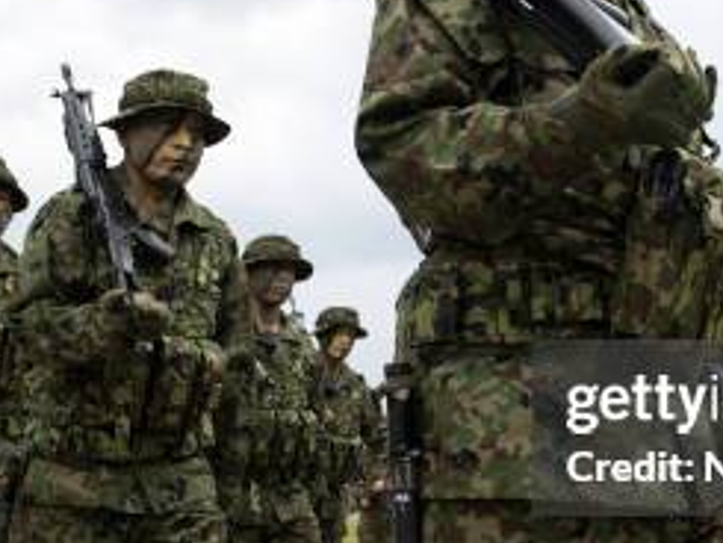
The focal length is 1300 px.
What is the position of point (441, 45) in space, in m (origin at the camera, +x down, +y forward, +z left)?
(-0.52, 3.01, -0.18)

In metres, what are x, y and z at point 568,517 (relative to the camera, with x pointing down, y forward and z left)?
(0.52, 2.77, -0.44)

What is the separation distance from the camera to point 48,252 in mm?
5524

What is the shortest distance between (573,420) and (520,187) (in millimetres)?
532

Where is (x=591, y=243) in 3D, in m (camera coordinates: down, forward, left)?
(-0.06, 2.93, -0.52)

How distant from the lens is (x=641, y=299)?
9.38 ft

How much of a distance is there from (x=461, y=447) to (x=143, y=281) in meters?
3.04

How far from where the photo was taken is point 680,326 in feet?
9.56

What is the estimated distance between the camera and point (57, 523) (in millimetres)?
5247

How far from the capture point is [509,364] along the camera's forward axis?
2.90 metres

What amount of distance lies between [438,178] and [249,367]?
3.51 m

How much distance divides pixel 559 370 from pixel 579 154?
0.51 metres

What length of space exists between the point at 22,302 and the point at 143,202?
2.33 feet

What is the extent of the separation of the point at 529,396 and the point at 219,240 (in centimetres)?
332

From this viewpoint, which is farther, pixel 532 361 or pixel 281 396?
pixel 281 396

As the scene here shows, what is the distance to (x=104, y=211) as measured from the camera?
554 cm

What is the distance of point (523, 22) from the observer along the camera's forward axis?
3081 millimetres

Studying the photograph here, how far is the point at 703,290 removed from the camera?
2.95 metres

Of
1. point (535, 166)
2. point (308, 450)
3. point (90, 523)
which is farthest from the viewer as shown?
point (308, 450)

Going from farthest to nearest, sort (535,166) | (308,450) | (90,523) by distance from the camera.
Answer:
(308,450) > (90,523) > (535,166)

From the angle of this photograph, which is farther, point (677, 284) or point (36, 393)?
point (36, 393)

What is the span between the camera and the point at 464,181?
277cm

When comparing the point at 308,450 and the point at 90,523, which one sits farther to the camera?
the point at 308,450
